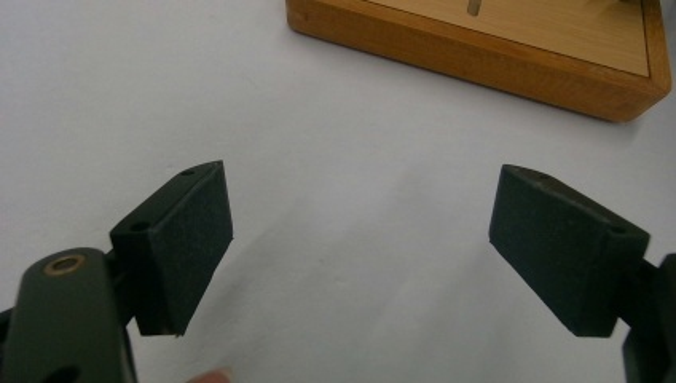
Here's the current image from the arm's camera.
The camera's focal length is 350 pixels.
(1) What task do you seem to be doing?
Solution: Unclear; perhaps approaching a wooden board or tray.
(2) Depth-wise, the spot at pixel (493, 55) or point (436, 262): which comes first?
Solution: point (436, 262)
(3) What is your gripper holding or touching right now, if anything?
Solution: Your gripper is open, with nothing held between its fingers.
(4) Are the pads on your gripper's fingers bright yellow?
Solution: No, they're dark, nearly black.
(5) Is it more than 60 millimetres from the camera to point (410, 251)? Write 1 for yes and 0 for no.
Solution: 1
